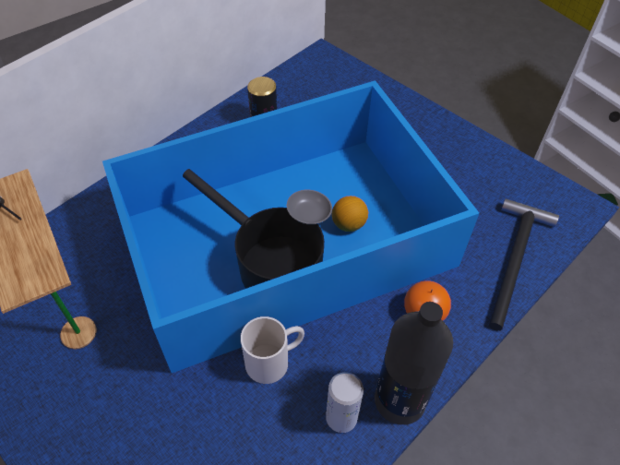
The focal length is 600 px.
- depth offset the point at x=561, y=390 relative to the can seen at x=343, y=401: 1.125 meters
- depth offset the point at x=332, y=235 relative to the point at x=48, y=228: 0.393 meters
- depth offset the hammer seen at x=517, y=256 relative to the point at x=358, y=265: 0.158 meters
